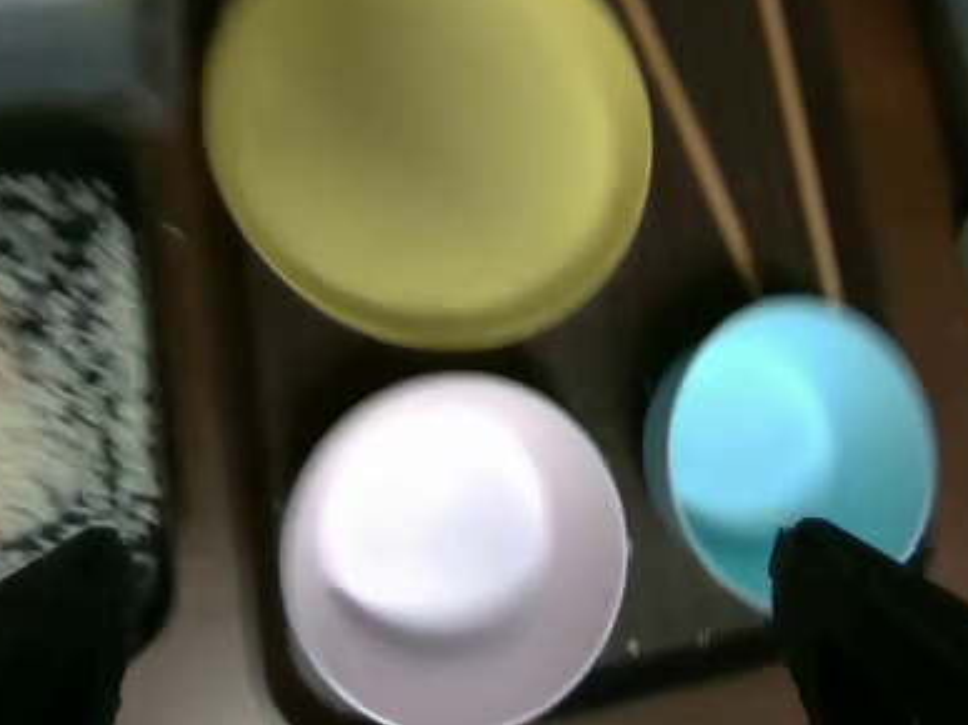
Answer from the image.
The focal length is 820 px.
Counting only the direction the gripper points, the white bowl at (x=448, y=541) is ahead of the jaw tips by 16.4 centimetres.
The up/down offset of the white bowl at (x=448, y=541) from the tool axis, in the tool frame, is 15.4 centimetres down.
